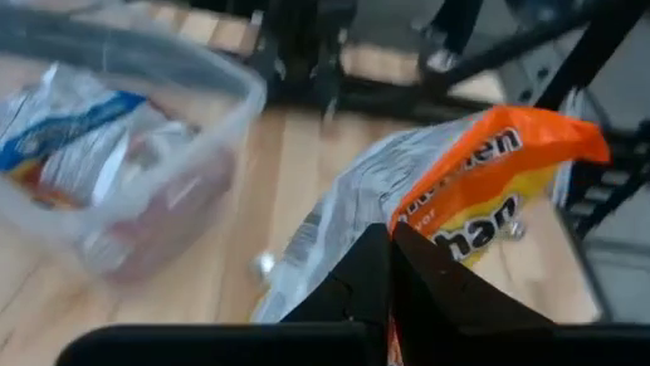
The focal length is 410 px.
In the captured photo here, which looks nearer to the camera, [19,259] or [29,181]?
[29,181]

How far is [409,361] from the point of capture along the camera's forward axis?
0.08 meters

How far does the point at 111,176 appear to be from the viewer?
0.31 meters

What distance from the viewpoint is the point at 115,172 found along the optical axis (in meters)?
0.32

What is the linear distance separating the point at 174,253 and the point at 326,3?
0.30 meters

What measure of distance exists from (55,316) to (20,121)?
0.15 m

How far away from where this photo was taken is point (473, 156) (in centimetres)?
11.7

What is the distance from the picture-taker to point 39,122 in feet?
1.07

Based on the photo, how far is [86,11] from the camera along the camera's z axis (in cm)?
38.0

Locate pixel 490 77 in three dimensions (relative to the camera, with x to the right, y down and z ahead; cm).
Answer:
(30.3, -19.2, 71.4)

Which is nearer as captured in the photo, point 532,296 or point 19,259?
point 19,259

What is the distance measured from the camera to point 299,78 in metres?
0.53

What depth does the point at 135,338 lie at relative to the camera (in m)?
0.04

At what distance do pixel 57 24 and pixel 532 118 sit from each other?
426mm

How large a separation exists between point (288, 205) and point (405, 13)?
8.303ft

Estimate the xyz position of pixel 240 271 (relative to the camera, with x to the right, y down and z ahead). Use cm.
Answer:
(-7.7, 8.1, 38.4)

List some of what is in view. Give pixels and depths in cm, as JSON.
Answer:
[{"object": "orange packet", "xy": [458, 183], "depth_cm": 11.7}]

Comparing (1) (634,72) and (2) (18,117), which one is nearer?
(2) (18,117)
